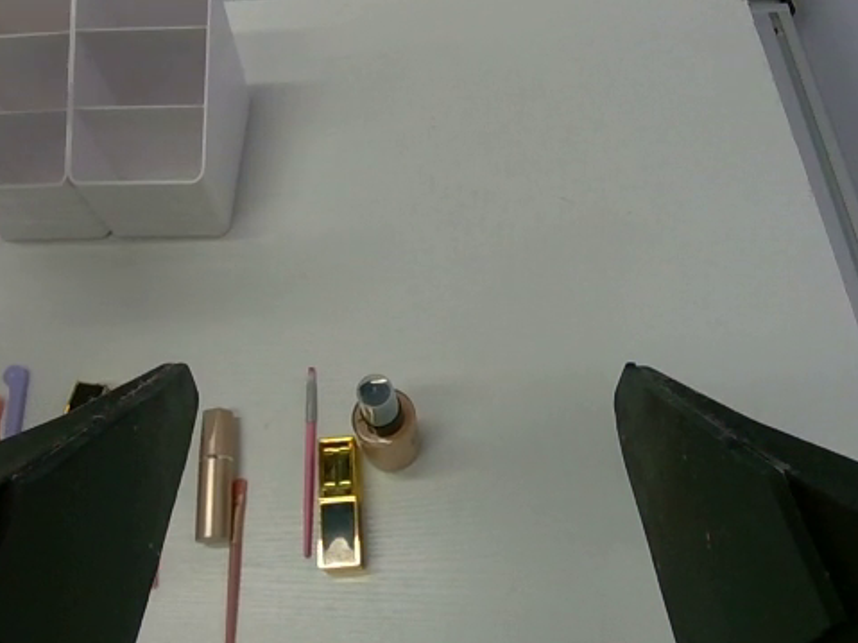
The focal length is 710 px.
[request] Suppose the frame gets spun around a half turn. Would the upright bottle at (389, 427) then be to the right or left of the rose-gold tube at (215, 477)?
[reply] left
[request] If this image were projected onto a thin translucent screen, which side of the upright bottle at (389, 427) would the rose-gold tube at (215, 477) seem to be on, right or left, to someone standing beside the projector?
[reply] left
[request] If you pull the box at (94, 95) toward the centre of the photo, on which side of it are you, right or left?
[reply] right
